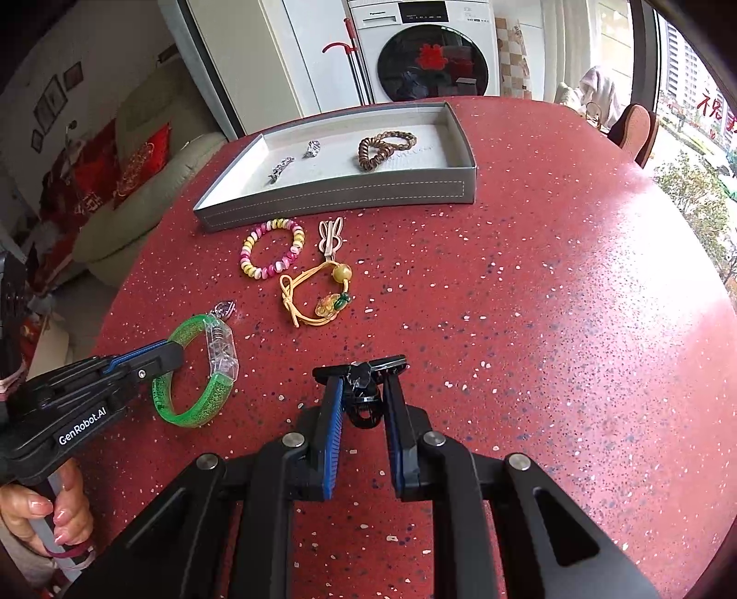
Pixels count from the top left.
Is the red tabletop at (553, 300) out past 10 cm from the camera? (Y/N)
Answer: Y
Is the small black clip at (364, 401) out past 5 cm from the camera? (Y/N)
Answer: Y
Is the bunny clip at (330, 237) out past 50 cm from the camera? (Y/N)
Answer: N
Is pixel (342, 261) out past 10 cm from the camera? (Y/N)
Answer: Y
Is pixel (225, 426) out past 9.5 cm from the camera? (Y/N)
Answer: Y
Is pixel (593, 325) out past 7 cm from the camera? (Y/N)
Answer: Y
